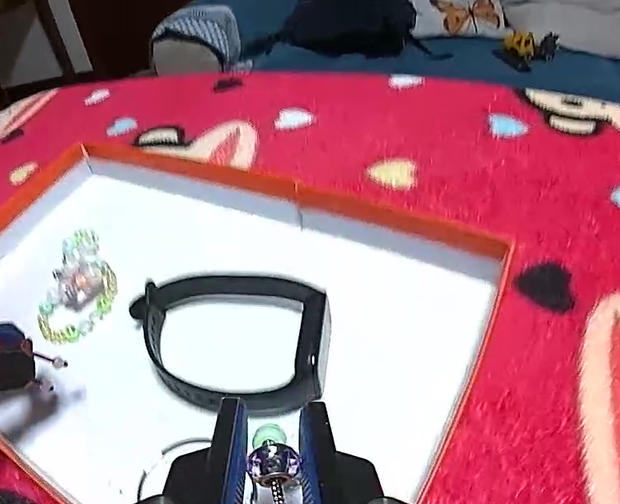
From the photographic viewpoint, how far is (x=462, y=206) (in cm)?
27.4

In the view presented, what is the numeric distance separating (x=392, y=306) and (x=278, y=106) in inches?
9.11

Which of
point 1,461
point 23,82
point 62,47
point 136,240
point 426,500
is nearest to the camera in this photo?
point 426,500

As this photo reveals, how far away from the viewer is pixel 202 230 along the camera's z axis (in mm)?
283

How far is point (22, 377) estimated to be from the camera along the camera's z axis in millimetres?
170

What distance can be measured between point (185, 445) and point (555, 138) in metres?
0.31

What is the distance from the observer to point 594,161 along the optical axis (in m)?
0.29

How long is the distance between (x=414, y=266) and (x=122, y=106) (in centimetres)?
36.0

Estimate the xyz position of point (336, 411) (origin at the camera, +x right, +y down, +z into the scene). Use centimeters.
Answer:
(1.1, 6.4, 19.2)

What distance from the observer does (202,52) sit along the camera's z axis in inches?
47.56

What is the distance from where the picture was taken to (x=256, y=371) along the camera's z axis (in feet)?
0.69

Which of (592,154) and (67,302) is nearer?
(67,302)

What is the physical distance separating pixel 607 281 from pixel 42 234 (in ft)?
1.14

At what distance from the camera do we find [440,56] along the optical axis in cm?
126.4

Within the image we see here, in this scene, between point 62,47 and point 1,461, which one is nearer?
point 1,461

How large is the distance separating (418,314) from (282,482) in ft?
0.42

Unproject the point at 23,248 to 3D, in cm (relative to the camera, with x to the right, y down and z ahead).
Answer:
(-19.3, -0.5, 29.4)

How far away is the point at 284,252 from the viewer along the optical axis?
0.26 metres

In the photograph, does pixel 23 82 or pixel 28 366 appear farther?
pixel 23 82

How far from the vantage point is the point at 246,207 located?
0.937ft

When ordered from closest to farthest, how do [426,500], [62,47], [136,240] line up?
1. [426,500]
2. [136,240]
3. [62,47]

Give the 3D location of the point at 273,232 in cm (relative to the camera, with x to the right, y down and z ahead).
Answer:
(-2.0, -1.1, 27.3)

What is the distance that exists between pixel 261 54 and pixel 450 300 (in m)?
1.35
